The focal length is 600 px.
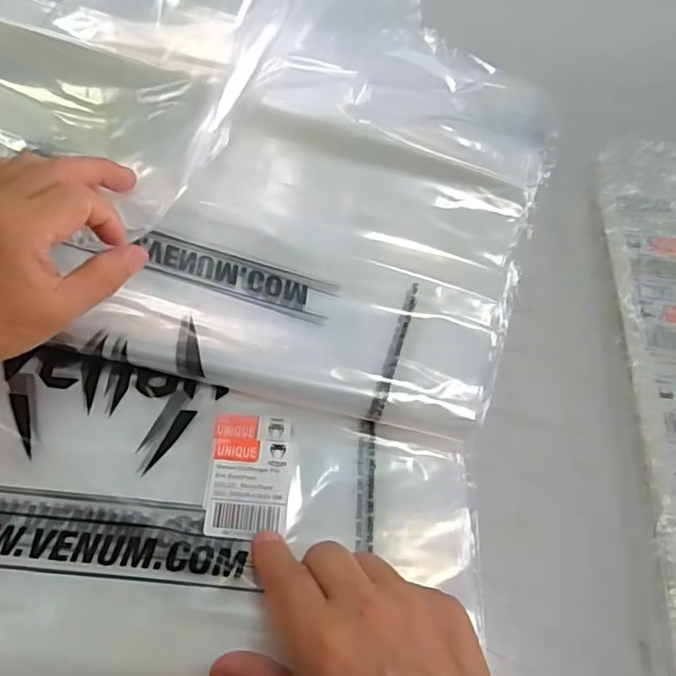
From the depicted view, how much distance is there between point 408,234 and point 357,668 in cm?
27.5

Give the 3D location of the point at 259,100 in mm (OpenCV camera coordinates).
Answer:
(-57, -173, 430)

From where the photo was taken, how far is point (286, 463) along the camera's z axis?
1.145ft

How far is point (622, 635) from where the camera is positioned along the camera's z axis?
0.33 m

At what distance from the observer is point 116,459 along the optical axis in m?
0.34

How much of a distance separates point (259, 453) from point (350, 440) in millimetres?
54

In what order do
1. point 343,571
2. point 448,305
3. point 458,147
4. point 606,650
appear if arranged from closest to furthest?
1. point 343,571
2. point 606,650
3. point 448,305
4. point 458,147

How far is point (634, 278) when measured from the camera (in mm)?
427

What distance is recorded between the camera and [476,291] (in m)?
0.40

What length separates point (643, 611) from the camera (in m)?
0.33

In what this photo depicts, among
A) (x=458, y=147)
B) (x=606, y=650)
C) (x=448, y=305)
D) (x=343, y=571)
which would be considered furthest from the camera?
(x=458, y=147)

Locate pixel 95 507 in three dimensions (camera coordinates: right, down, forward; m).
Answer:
(-0.134, 0.093, 0.328)

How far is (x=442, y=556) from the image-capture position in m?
0.34

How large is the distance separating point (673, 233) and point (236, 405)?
0.32m

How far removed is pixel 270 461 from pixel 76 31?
41.1cm

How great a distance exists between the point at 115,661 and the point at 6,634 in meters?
0.06

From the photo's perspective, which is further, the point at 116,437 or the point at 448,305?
the point at 448,305

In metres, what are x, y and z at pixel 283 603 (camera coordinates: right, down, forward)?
(-0.025, 0.119, 0.275)

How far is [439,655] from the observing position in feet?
0.85

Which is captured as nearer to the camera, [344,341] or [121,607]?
[121,607]

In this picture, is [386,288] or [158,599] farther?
[386,288]

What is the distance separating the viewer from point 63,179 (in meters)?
0.32

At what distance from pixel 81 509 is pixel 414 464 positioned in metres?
0.19
